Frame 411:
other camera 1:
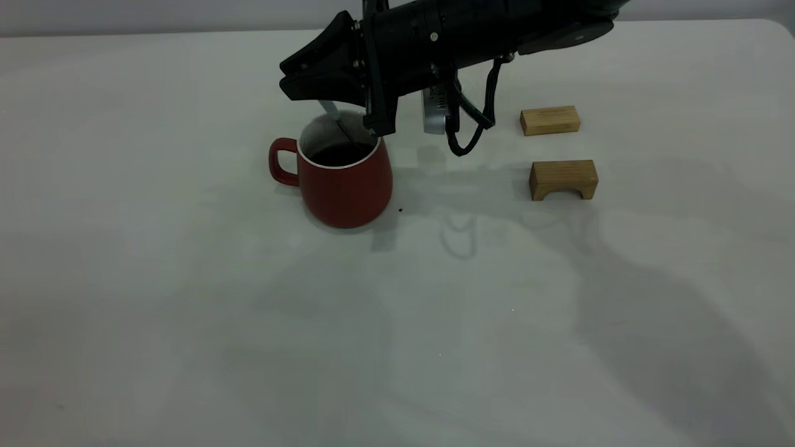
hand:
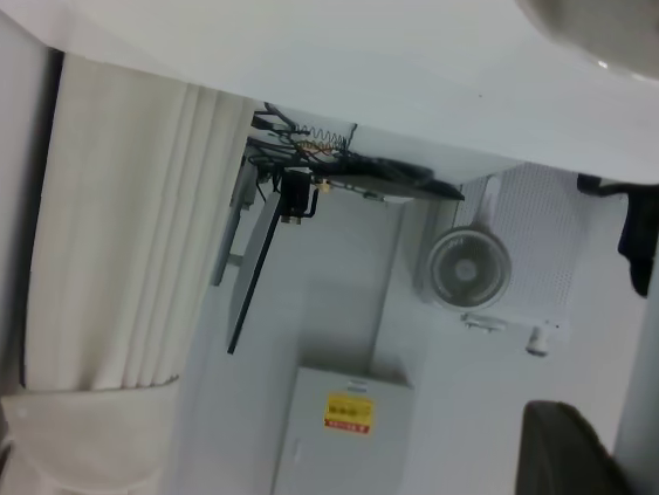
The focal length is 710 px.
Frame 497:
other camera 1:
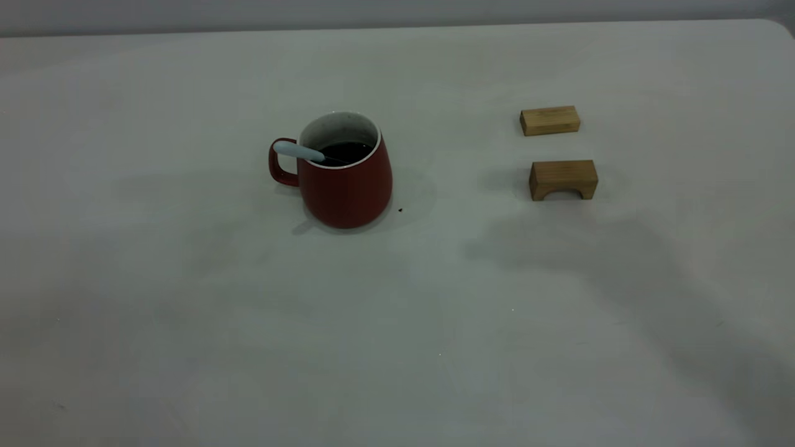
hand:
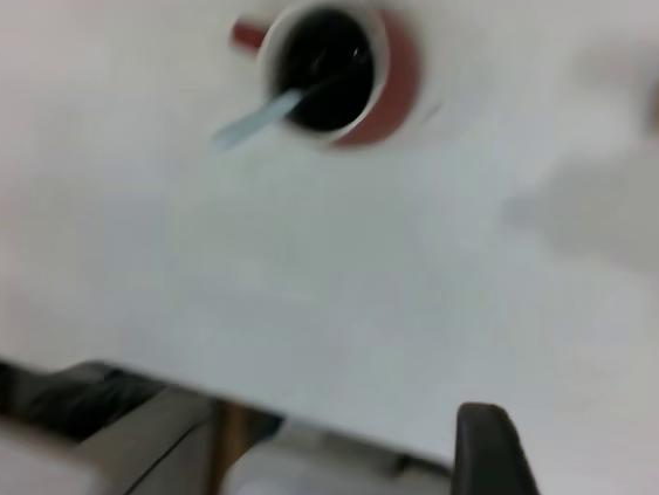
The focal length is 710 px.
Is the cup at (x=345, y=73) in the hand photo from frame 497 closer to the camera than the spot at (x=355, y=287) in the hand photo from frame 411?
yes
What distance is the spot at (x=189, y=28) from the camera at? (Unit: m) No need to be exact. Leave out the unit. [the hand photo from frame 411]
0.5
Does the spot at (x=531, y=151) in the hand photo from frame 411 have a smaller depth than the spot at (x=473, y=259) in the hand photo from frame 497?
no
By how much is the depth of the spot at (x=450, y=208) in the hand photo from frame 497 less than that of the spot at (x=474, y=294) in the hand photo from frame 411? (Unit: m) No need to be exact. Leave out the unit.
1.6
